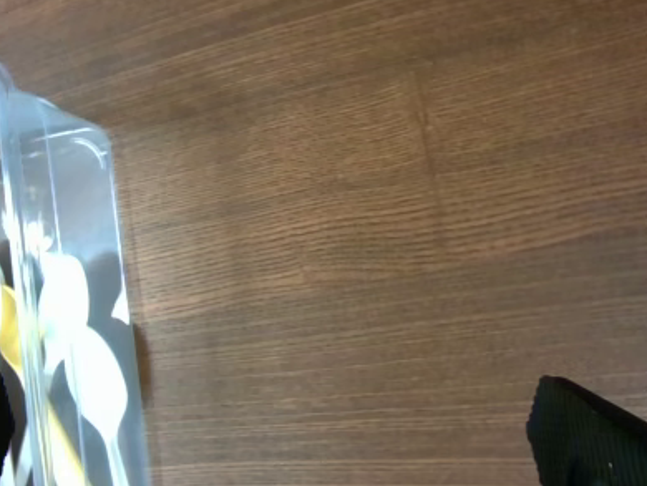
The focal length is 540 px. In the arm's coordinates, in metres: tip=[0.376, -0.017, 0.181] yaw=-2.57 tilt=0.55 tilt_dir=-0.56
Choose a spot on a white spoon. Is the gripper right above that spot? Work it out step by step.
White spoon: pixel (95, 372)
Where the gripper would land: (362, 292)
Offset right in the image ≈ -0.148 m
Offset up in the image ≈ -0.050 m
Image right, in the arm's axes = (cos(yaw), sin(yaw)) = (cos(-2.57), sin(-2.57)) = (-0.841, -0.541)
Image up, in the arm's axes = (-sin(yaw), cos(yaw)) = (0.541, -0.841)
Move = offset right × image right + offset up × image up = -0.148 × (-0.841, -0.541) + (-0.050) × (0.541, -0.841) = (0.097, 0.122) m
Goal = tip + move = (0.376, -0.017) + (0.097, 0.122) = (0.473, 0.105) m
Distance to move = √(0.097² + 0.122²) = 0.156 m
Lined up (within 0.02 m)? 0.156 ≥ 0.02, so no
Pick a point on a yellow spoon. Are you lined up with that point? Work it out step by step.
Yellow spoon: pixel (68, 475)
Where the gripper would land: (362, 292)
Offset right in the image ≈ -0.170 m
Offset up in the image ≈ -0.112 m
Image right, in the arm's axes = (cos(yaw), sin(yaw)) = (cos(-2.57), sin(-2.57)) = (-0.841, -0.541)
Image up, in the arm's axes = (-sin(yaw), cos(yaw)) = (0.541, -0.841)
Move = offset right × image right + offset up × image up = -0.170 × (-0.841, -0.541) + (-0.112) × (0.541, -0.841) = (0.082, 0.186) m
Goal = tip + move = (0.376, -0.017) + (0.082, 0.186) = (0.458, 0.169) m
Distance to move = √(0.082² + 0.186²) = 0.203 m
Lined up (within 0.02 m)? 0.203 ≥ 0.02, so no
